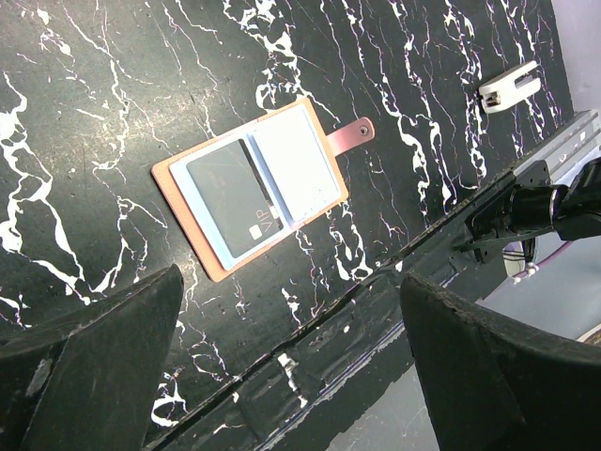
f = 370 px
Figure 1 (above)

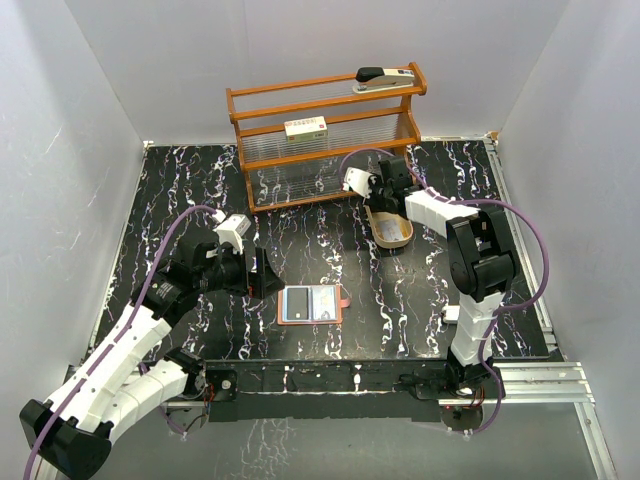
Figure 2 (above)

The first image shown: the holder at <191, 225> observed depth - 11.4 inches
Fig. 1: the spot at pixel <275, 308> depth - 13.2 inches
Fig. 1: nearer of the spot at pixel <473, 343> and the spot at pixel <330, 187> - The spot at pixel <473, 343>
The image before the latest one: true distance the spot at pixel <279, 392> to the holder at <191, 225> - 7.0 inches
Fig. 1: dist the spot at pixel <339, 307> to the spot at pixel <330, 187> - 4.8 inches
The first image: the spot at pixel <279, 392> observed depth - 13.5 inches
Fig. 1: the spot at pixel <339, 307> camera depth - 14.8 inches
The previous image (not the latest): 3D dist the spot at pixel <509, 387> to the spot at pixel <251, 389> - 11.4 inches
